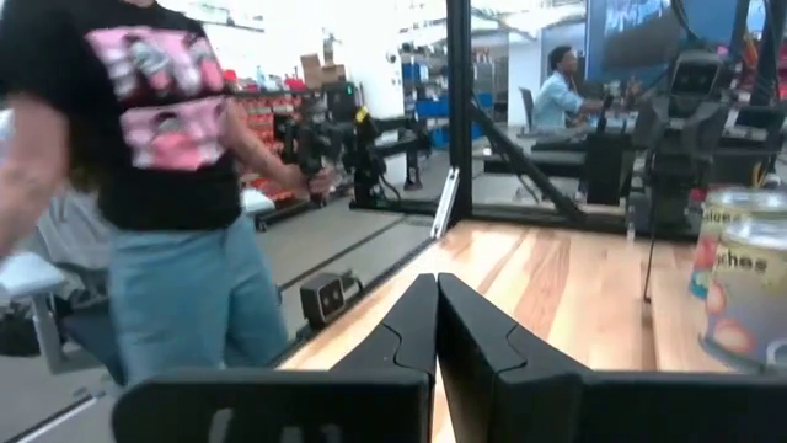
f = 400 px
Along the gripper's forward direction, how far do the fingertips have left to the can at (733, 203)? 10 inches
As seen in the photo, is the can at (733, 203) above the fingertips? yes
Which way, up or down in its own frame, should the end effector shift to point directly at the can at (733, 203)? down
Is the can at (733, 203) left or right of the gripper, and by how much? 12 inches right
